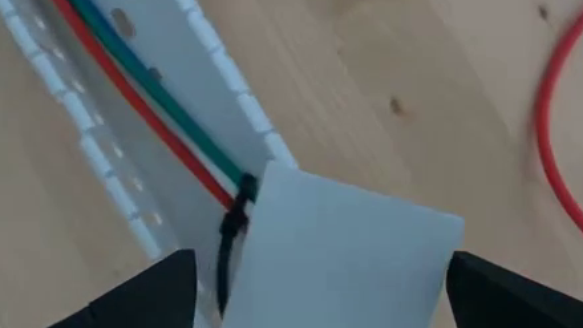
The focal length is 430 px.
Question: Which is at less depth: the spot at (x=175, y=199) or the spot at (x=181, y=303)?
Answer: spot at (x=181, y=303)

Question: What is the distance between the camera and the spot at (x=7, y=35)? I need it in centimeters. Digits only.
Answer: 17.9

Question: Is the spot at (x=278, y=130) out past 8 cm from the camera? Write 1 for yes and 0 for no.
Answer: 1

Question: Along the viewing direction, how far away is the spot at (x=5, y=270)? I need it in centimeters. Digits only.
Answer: 17.3

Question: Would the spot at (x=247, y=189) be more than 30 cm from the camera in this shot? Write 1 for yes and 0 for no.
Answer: 0

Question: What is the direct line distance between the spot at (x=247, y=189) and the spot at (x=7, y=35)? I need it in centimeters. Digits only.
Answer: 12.1

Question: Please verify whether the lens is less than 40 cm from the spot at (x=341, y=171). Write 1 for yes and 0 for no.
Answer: 1

